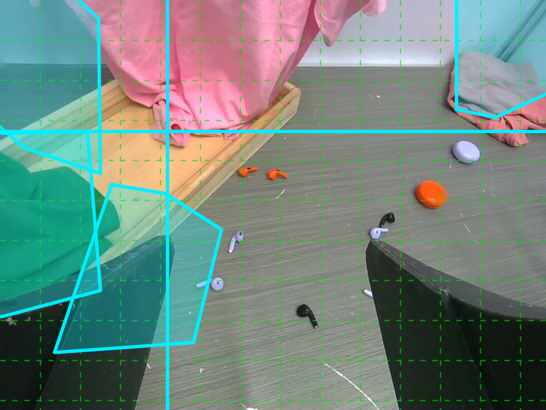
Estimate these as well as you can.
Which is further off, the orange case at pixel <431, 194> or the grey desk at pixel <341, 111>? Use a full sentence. Between the orange case at pixel <431, 194> and the grey desk at pixel <341, 111>, the more distant from the lens is the grey desk.
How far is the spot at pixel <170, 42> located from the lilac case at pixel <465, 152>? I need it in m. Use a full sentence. A string stretched from the spot at pixel <170, 42> to the lilac case at pixel <465, 152> would measure 0.551 metres.
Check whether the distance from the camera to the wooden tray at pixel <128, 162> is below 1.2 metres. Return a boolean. True
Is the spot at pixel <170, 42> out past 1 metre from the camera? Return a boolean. False
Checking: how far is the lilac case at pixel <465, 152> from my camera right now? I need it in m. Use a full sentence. From the lens, the lilac case at pixel <465, 152> is about 0.622 metres away.
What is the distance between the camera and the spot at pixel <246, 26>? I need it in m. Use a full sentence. The camera sees the spot at pixel <246, 26> at a depth of 0.432 metres.
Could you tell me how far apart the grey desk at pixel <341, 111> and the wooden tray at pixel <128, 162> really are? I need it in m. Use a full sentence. The distance separating the grey desk at pixel <341, 111> and the wooden tray at pixel <128, 162> is roughly 0.405 metres.
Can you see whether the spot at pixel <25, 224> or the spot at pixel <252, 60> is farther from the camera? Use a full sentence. Ranking the spot at pixel <25, 224> and the spot at pixel <252, 60> by depth, the farther comes out as the spot at pixel <252, 60>.
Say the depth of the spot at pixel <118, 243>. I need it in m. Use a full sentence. By my estimate, the spot at pixel <118, 243> is 0.376 metres from the camera.
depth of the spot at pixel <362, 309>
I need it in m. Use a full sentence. The spot at pixel <362, 309> is at a depth of 0.434 metres.
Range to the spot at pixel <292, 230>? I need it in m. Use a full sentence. The spot at pixel <292, 230> has a depth from the camera of 0.485 metres.
